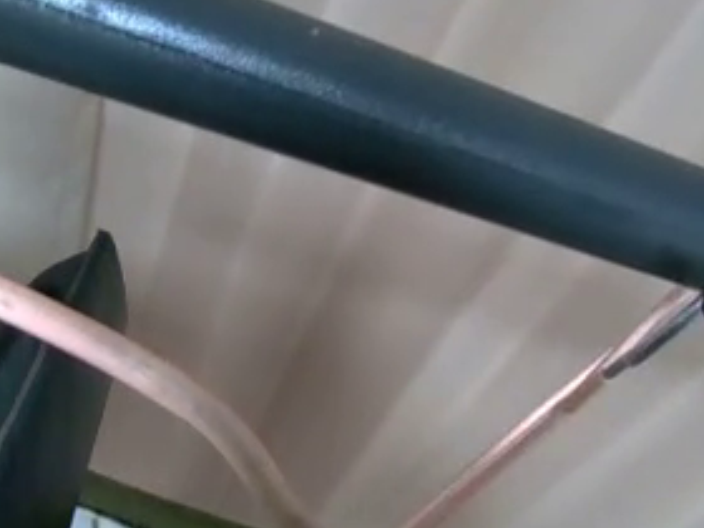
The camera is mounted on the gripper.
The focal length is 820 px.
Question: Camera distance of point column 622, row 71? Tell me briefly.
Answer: Point column 622, row 71 appears at a camera distance of 55.0 cm.

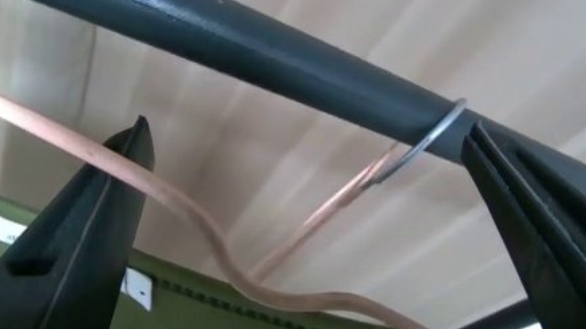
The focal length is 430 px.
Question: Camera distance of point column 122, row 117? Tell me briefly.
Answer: Point column 122, row 117 appears at a camera distance of 66.0 cm.

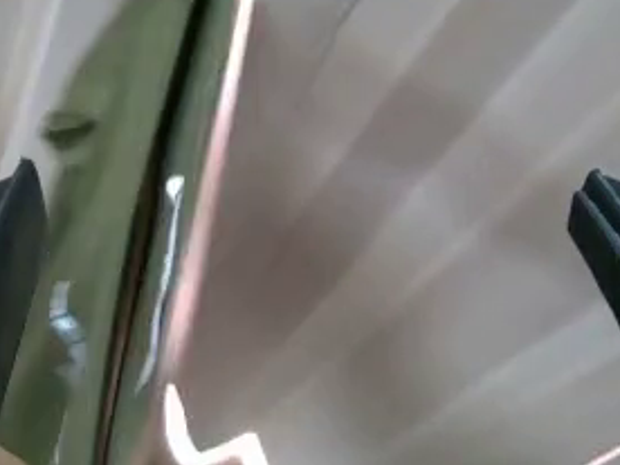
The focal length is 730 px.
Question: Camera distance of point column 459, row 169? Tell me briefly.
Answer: Point column 459, row 169 appears at a camera distance of 66.5 cm.

